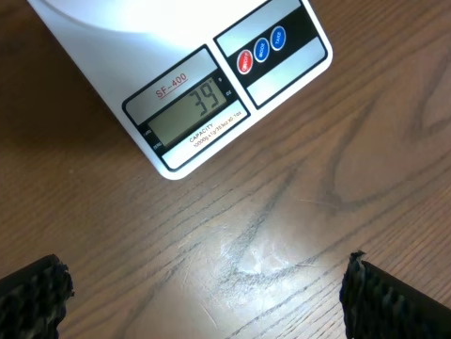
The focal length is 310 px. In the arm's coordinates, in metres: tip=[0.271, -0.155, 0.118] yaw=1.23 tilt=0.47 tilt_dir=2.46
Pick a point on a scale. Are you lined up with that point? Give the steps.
Scale: at (192, 65)
Spot straight below the gripper: (176, 214)
Offset right in the picture ≈ 0.007 m
Offset up in the picture ≈ 0.100 m
Picture right, in the arm's axes = (cos(yaw), sin(yaw)) = (cos(1.23), sin(1.23)) = (0.334, 0.942)
Picture up, in the arm's axes = (-sin(yaw), cos(yaw)) = (-0.942, 0.334)
Move = offset right * picture right + offset up * picture up = 0.007 * (0.334, 0.942) + 0.100 * (-0.942, 0.334) = (-0.092, 0.040) m
Goal = tip + move = (0.271, -0.155) + (-0.092, 0.040) = (0.179, -0.115) m
Distance to move = sqrt((-0.092)^2 + 0.040^2) = 0.100 m
Lined up (within 0.02 m)? 0.100 >= 0.02, so no
